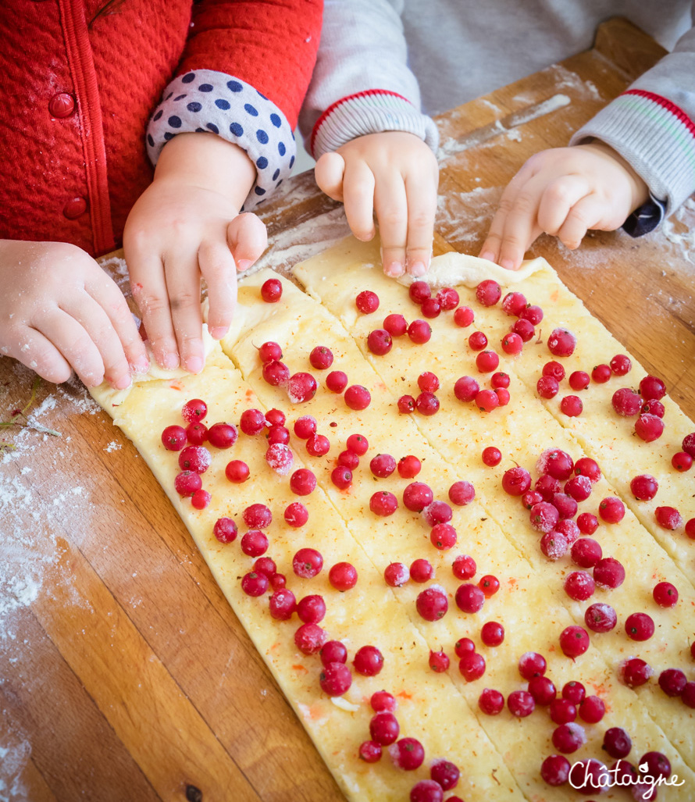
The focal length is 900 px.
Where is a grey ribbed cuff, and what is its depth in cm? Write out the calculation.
Position in the image: (369, 121)
Endpoints: (315, 127), (430, 118)
Size in pixels = √((430 - 315)² + (127 - 118)²) = 115 px
True size ≈ 5.8 cm
Distance from the camera = focal length · true size / size in pixels = 900 · 5.8 / 115 = 45.4 cm
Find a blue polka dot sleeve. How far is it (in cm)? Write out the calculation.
Position in the image: (228, 122)
Endpoints: (165, 92), (294, 159)
Size in pixels = √((294 - 165)² + (159 - 92)²) = 145 px
True size ≈ 6.7 cm
Distance from the camera = focal length · true size / size in pixels = 900 · 6.7 / 145 = 41.6 cm
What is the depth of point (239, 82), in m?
0.417
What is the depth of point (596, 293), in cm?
43.6
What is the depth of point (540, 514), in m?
0.361
